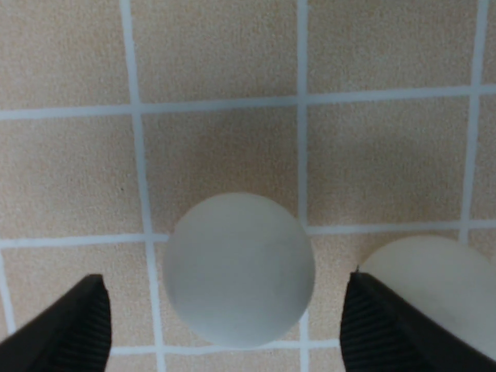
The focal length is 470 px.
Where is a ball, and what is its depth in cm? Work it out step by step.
Position in the image: (239, 257)
Endpoints: (238, 193), (238, 347)
Apparent span = 347 - 193 = 154 px
Physical span ~ 3.8 cm
Distance = focal length * physical span / apparent span = 470 * 3.8 / 154 = 11.6 cm
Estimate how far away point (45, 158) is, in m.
0.138
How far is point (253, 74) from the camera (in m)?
0.131
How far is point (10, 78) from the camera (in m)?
0.133
